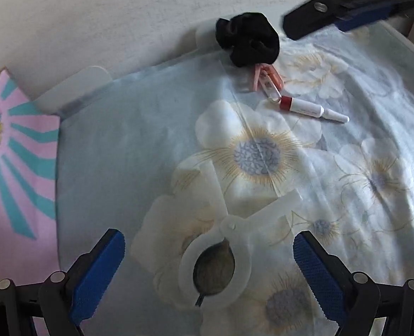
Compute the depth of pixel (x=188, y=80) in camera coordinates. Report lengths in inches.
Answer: About 8.9 in from the camera.
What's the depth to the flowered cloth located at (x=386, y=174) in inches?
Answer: The flowered cloth located at (x=386, y=174) sits about 6.5 in away.
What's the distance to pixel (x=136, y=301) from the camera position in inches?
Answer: The depth is 5.8 in.
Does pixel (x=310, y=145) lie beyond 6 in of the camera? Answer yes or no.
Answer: yes
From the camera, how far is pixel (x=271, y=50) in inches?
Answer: That's 7.7 in.
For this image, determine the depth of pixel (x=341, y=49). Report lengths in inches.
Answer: It's 9.1 in away.
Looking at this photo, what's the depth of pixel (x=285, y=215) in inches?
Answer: About 6.3 in from the camera.
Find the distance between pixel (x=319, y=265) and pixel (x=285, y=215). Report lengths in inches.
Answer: approx 3.1 in
